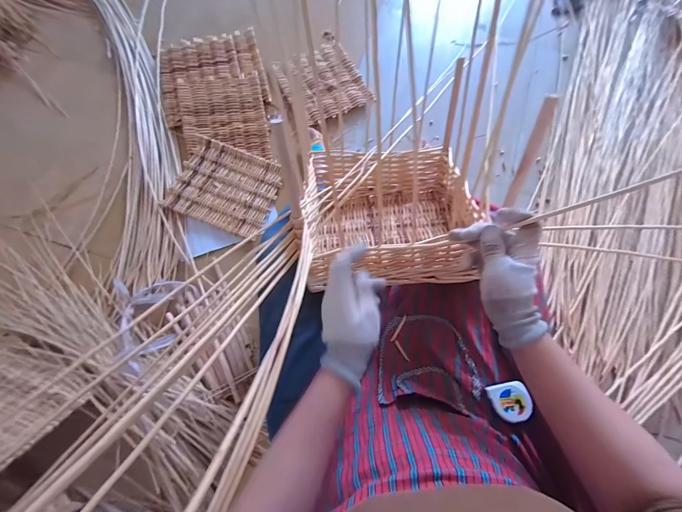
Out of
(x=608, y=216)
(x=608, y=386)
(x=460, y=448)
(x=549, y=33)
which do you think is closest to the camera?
(x=460, y=448)

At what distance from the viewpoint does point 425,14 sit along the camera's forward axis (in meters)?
1.116

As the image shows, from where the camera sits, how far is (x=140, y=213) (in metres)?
0.866

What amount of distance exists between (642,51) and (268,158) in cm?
136.8

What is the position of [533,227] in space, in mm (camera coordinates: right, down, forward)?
(236, -35, 351)

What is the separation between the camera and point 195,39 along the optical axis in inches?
38.53

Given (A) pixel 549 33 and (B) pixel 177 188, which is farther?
(A) pixel 549 33

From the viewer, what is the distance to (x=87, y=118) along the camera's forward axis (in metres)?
0.960

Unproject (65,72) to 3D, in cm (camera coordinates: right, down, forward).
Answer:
(-92.9, -61.7, 96.8)

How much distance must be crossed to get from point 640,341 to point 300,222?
1.031 m

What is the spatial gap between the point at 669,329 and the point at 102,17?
207.8 centimetres

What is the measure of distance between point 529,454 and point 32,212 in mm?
1339

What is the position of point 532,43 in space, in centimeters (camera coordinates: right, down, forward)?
(69.6, -77.4, 104.7)

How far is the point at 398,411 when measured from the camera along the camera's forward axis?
0.412m

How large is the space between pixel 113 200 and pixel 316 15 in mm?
1013

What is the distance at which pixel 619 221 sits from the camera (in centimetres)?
87.6

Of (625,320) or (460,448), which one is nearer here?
(460,448)

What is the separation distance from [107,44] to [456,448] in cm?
151.1

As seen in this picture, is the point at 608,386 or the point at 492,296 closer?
the point at 492,296

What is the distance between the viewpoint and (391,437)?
1.200 ft

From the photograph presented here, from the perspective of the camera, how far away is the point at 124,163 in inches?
35.45

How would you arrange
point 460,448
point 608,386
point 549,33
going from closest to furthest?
point 460,448, point 608,386, point 549,33

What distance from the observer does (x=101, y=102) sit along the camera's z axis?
983 millimetres
